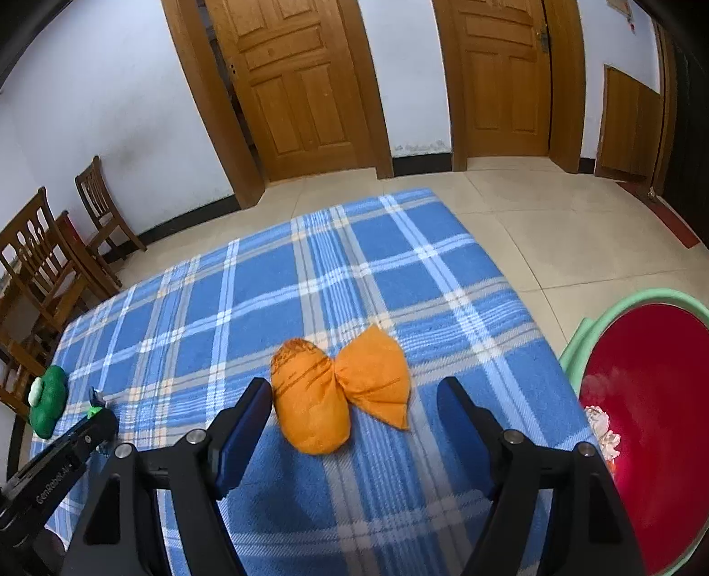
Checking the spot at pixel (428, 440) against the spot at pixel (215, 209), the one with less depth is the spot at pixel (428, 440).
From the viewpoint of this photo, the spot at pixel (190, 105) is 1.13 metres away.
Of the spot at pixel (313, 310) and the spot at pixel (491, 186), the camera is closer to the spot at pixel (313, 310).
